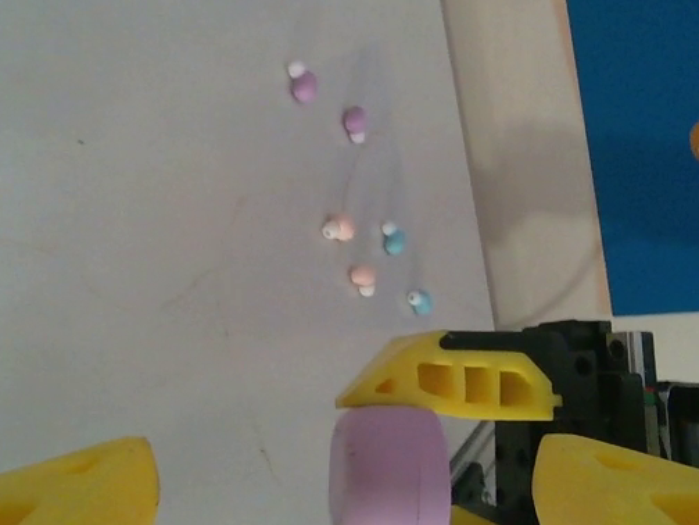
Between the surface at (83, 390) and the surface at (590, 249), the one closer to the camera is the surface at (83, 390).
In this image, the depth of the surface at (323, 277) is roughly 375 millimetres.
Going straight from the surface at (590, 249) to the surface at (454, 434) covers 303 millimetres.
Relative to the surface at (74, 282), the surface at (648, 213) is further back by 423 millimetres.
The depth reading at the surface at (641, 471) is 76 millimetres.
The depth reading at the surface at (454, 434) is 545 millimetres.
